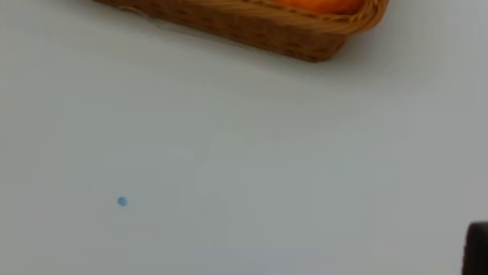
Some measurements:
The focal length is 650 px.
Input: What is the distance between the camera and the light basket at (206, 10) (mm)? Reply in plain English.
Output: About 515mm.
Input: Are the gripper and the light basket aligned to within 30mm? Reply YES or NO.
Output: NO.
